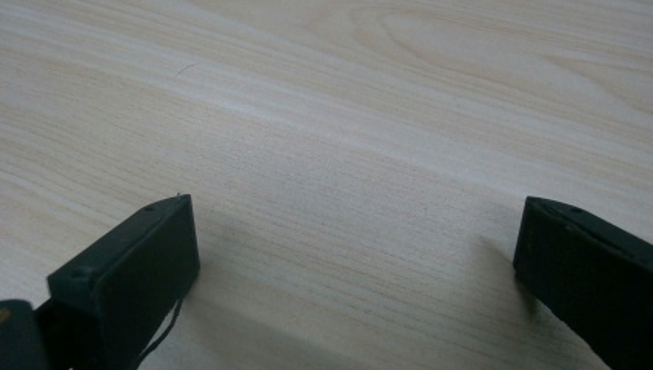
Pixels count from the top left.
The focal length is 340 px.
What's the camera's distance to the point at (527, 63) (inches)? Digits only.
Answer:
5.3
Guess how far the point at (448, 228) is from the lens. In inches, please. Digits only.
Answer:
4.1
The point at (290, 45) or the point at (153, 187): which one is nearer the camera?
Answer:
point at (153, 187)
what depth is the point at (482, 262) at
In inches, please. Digits only.
Answer:
3.9
How far away does the point at (319, 16) sit from the point where this was shot (inches)? Digits only.
Answer:
5.9
What's the as-the-crow-flies distance from the point at (153, 187) to the point at (290, 45) (inches)? Digits only.
Answer:
3.1
Distance of the point at (100, 145) from the lens (inches)? Digits only.
Answer:
4.6
